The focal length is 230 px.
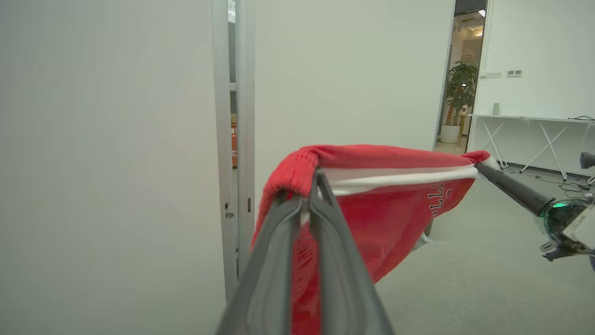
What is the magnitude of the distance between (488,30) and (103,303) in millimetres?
4393

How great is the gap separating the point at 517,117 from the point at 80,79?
404.2cm

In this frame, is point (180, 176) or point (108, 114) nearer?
point (108, 114)

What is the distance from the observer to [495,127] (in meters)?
3.007

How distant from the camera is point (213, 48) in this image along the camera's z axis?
41.3 cm

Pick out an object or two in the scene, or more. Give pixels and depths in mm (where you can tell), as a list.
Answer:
- grey post (246, 118): 484 mm
- garment (390, 205)

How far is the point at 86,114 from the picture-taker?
32.6cm

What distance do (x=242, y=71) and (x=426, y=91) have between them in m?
0.792

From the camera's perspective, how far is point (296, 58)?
0.523 m

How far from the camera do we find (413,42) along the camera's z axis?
78.8 cm

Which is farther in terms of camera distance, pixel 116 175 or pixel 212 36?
pixel 212 36

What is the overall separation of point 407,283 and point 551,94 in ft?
12.095

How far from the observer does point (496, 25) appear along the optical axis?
2906 mm

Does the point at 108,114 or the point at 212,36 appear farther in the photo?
the point at 212,36

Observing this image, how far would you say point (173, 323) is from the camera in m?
0.471

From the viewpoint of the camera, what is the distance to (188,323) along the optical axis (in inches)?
19.35

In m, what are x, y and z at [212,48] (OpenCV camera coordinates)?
(-0.156, -0.206, 0.414)

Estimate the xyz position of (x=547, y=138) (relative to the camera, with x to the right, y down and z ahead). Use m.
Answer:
(3.046, -0.263, 2.615)
